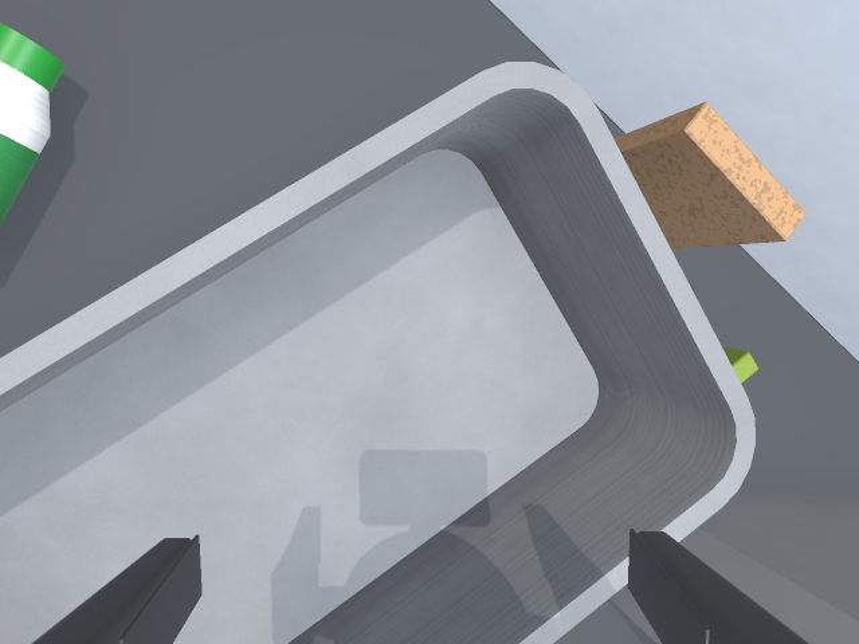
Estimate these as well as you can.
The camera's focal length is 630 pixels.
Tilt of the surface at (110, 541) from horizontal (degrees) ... 0 degrees
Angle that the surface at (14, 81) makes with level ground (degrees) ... 40 degrees
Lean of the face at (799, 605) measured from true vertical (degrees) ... 0 degrees
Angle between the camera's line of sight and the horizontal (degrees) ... 75 degrees
